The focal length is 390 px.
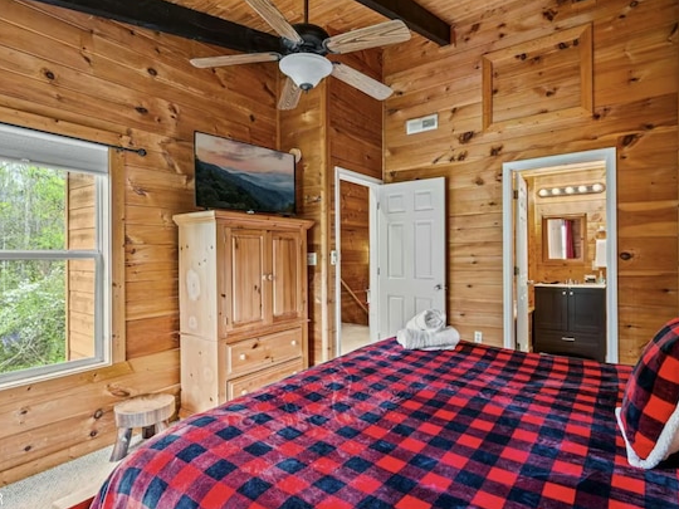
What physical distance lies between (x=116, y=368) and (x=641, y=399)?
294 cm

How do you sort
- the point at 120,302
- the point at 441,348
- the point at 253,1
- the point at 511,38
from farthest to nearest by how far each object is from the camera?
the point at 511,38 > the point at 120,302 > the point at 441,348 > the point at 253,1

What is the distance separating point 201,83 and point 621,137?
135 inches

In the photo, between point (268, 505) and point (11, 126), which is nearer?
point (268, 505)

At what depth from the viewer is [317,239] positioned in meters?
3.65

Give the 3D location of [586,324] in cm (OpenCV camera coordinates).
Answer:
(280, 80, 433)

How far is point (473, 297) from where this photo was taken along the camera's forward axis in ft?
12.3

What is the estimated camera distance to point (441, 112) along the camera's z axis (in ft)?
12.9

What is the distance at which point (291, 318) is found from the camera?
3.35m

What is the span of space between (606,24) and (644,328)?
248cm

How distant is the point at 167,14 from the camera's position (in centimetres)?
237

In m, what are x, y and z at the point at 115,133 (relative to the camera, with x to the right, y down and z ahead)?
(-1.54, -0.83, 2.73)

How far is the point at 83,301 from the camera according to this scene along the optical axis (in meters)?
2.69

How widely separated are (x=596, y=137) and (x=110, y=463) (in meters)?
4.28

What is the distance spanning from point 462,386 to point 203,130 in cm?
284

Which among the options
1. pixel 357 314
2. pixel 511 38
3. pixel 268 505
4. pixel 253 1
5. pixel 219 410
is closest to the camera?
pixel 268 505

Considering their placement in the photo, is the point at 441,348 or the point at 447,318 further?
the point at 447,318

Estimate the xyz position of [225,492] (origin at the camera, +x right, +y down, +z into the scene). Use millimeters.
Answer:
(-262, 551, 908)

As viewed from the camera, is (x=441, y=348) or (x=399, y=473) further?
(x=441, y=348)

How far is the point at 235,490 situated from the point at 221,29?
246cm

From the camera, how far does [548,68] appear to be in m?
3.39

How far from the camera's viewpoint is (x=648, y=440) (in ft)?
3.27

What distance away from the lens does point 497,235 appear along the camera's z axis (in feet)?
11.9
